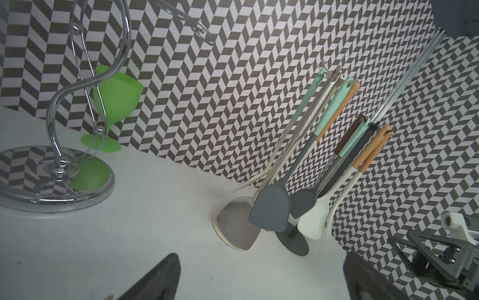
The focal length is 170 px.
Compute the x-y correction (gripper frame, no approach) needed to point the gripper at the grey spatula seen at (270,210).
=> Right 1.4 in; down 6.4 in
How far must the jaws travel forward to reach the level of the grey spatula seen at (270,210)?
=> ~8.3 in
